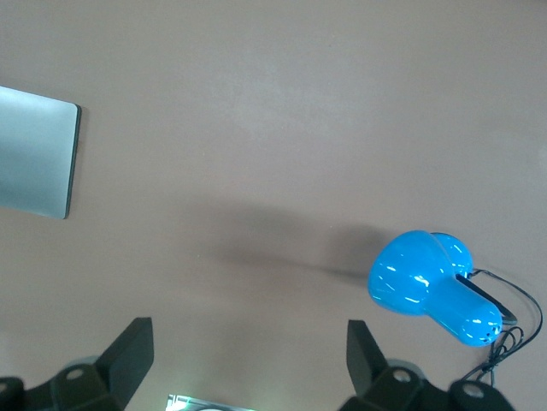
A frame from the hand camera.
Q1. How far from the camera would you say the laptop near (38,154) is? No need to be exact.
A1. 0.59 meters or so.

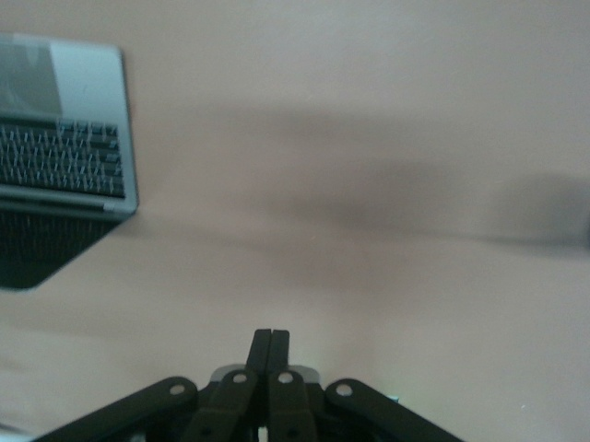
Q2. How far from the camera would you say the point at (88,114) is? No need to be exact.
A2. 0.45 meters or so.

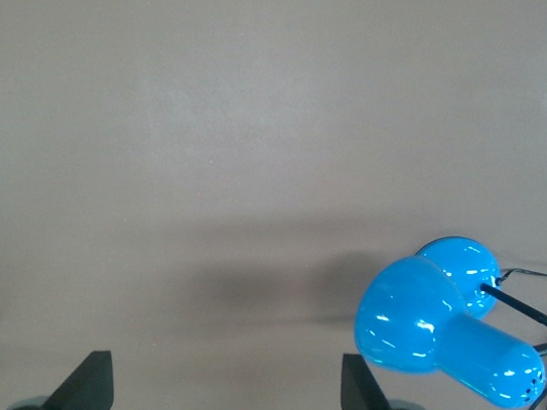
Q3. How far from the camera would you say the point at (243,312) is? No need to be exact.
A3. 0.57 meters or so.

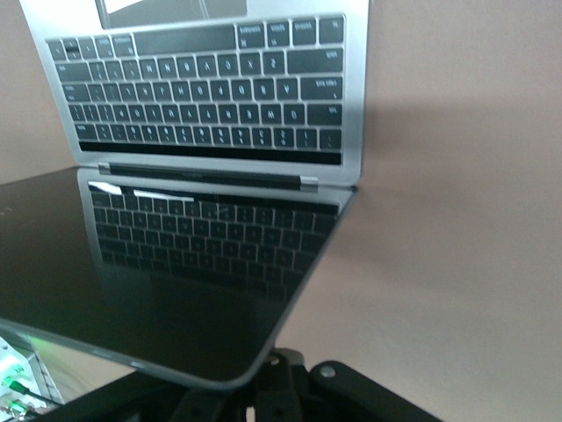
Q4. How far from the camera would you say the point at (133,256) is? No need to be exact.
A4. 0.17 meters or so.

